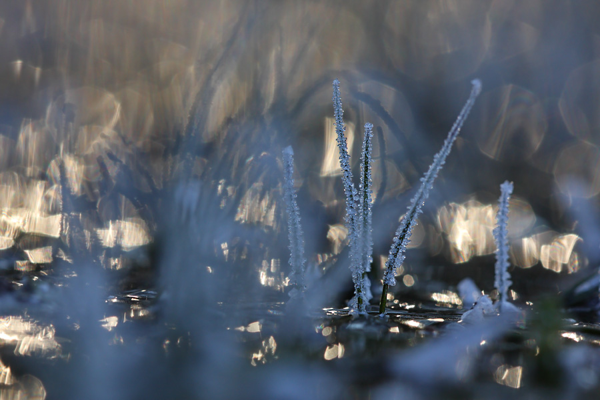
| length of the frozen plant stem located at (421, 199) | 7.0cm |
